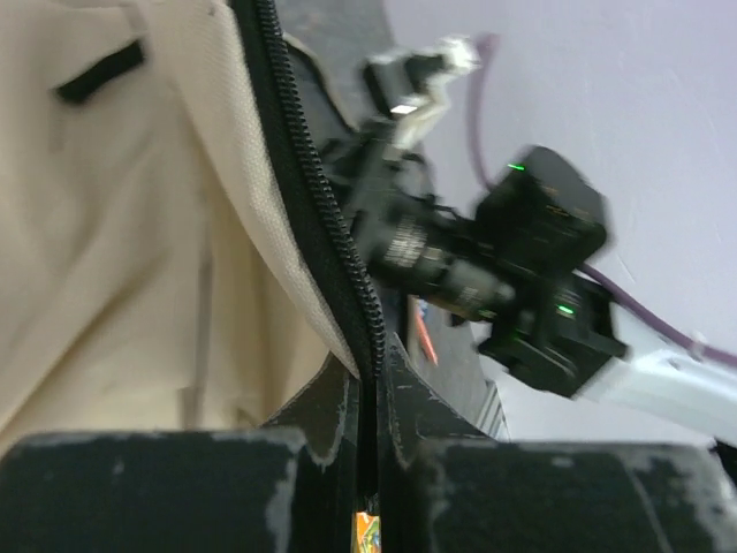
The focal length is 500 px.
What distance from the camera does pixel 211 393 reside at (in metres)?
0.280

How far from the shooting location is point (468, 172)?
2.518ft

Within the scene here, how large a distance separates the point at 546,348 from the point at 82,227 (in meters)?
0.275

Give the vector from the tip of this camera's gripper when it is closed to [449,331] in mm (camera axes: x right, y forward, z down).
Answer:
(119, 583, 62)

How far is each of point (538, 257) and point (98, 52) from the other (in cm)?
28.9

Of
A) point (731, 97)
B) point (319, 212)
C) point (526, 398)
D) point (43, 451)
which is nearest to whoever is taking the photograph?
point (43, 451)

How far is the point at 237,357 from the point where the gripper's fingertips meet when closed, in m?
0.164

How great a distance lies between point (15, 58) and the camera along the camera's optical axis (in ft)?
0.854

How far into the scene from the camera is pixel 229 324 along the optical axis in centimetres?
29.0

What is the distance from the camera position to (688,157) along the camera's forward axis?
64.2 cm

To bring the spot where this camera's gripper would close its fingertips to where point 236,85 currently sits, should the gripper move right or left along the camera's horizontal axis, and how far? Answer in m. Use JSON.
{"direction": "left", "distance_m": 0.026}

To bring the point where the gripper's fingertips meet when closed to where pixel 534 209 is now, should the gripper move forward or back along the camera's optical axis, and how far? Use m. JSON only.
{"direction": "forward", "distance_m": 0.114}

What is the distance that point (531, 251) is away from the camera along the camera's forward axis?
28.0 cm

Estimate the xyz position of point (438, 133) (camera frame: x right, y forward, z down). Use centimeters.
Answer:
(10.8, 76.8, -22.1)

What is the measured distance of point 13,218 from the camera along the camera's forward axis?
0.246 meters

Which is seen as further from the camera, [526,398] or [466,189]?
[526,398]

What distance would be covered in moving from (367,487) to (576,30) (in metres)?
0.718

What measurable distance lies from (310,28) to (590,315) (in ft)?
1.341

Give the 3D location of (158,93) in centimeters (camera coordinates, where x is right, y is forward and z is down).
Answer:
(-12.9, 30.6, -11.2)

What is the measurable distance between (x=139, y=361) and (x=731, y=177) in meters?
0.714

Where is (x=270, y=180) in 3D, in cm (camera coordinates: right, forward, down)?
(-1.9, 9.8, -1.9)

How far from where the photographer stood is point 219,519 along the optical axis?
0.099 feet

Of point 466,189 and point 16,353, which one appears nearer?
point 16,353

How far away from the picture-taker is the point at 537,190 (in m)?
0.260

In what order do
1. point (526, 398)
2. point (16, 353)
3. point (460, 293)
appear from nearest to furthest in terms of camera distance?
point (16, 353) < point (460, 293) < point (526, 398)

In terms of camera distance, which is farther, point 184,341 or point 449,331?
point 449,331

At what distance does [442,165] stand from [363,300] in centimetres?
71.0
